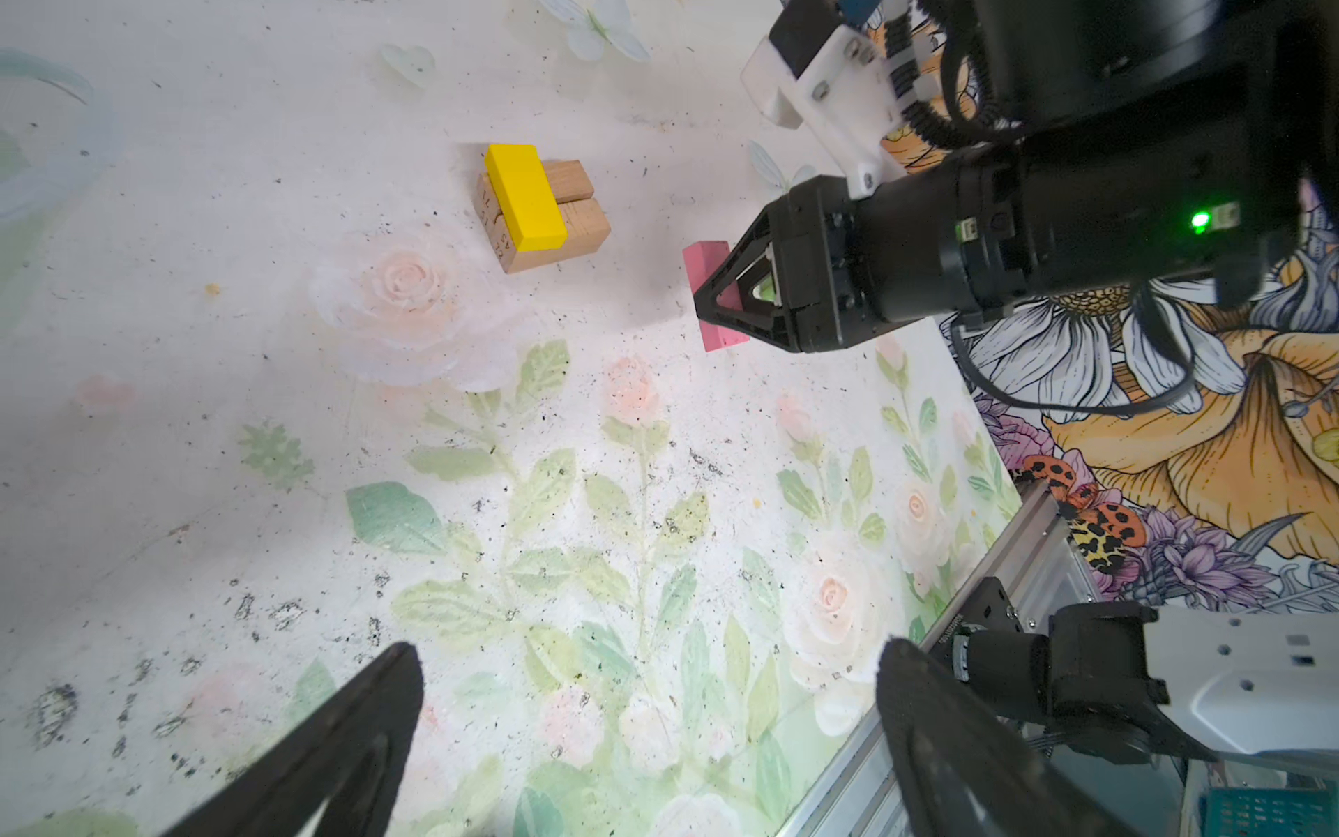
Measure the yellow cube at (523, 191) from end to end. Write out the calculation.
Physical span: about 6.5 cm
Opposite edges: (506, 144), (544, 249)
Span in the image = sqrt((544 - 506)^2 + (249 - 144)^2) = 112 px
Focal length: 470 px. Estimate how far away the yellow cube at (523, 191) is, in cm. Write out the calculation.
Depth = focal length * physical span / span in the image = 470 * 6.5 / 112 = 27.3 cm
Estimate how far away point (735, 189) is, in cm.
46.1
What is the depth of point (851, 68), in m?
0.21
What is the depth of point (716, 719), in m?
0.30
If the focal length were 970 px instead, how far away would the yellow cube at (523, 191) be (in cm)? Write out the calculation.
Depth = focal length * physical span / span in the image = 970 * 6.5 / 112 = 56.3 cm
